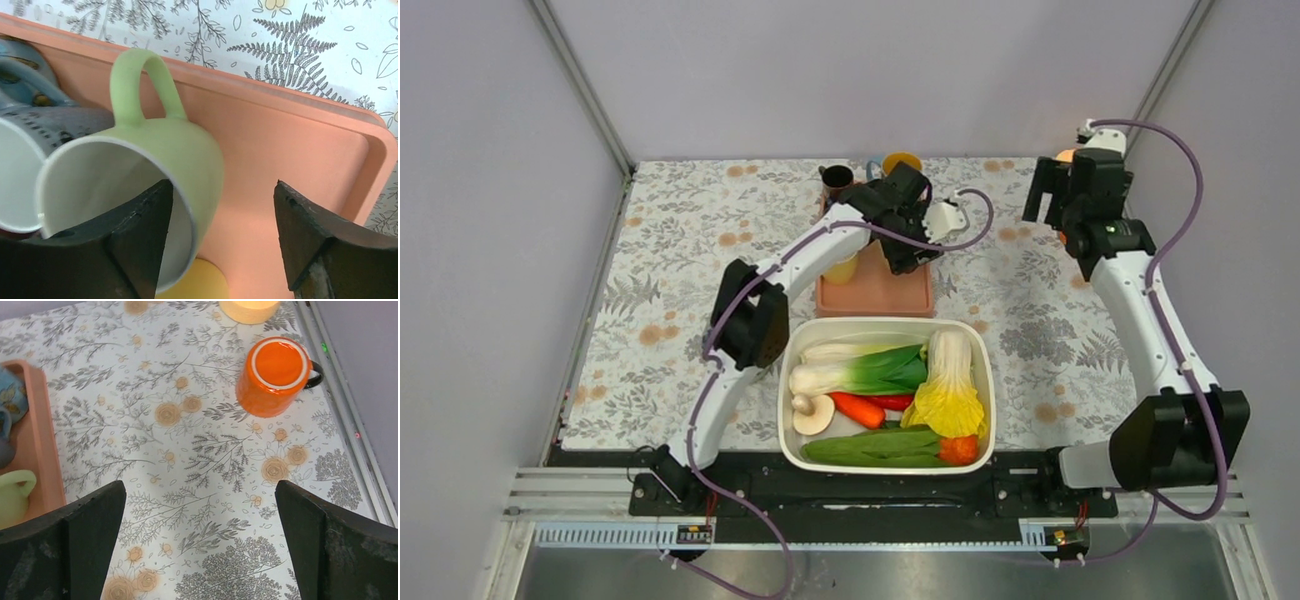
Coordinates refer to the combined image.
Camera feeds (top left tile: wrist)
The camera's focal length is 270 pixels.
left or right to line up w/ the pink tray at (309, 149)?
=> Right.
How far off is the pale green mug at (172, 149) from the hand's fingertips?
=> 3.9 centimetres.
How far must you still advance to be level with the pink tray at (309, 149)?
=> 4.7 centimetres.
